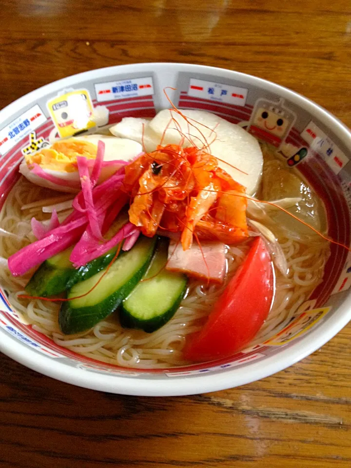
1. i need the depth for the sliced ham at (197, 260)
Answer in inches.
9.8 in
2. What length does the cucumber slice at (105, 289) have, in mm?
60 mm
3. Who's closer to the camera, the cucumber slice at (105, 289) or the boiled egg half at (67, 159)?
the cucumber slice
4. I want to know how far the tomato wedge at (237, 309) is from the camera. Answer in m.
0.230 m
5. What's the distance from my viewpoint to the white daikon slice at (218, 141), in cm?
28.6 cm
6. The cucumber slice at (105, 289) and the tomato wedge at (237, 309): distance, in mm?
61 mm
